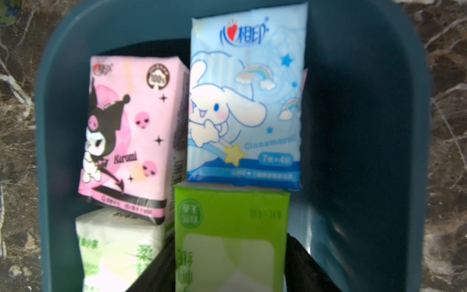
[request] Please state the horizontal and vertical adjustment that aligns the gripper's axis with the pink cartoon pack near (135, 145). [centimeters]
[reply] 4.6 cm left; 5.5 cm up.
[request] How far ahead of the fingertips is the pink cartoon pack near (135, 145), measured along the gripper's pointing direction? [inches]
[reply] 0.3 in.
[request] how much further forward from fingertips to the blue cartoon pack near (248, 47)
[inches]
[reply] 0.8 in.
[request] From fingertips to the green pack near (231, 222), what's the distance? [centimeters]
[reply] 3.2 cm.
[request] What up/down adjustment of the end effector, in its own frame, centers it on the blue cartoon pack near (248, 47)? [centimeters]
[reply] 9.3 cm up.
